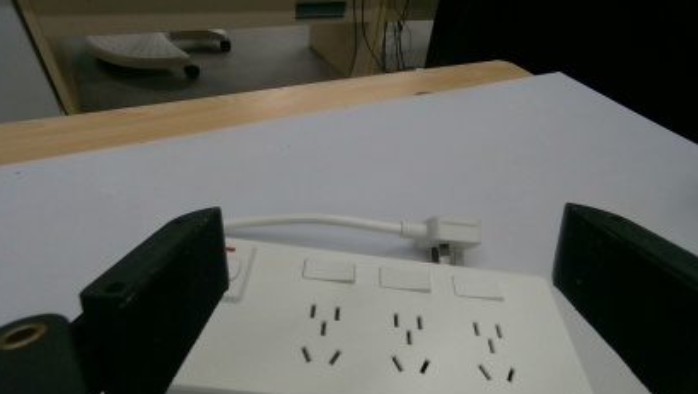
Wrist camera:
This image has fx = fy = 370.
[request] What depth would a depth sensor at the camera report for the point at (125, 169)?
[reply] 28.5 centimetres from the camera.
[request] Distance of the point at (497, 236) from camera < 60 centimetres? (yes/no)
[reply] yes
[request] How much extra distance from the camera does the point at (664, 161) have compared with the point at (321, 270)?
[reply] The gap is 20.7 centimetres.
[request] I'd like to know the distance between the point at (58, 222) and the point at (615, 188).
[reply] Close to 46.8 centimetres.
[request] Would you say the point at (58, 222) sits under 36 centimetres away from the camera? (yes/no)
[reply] yes
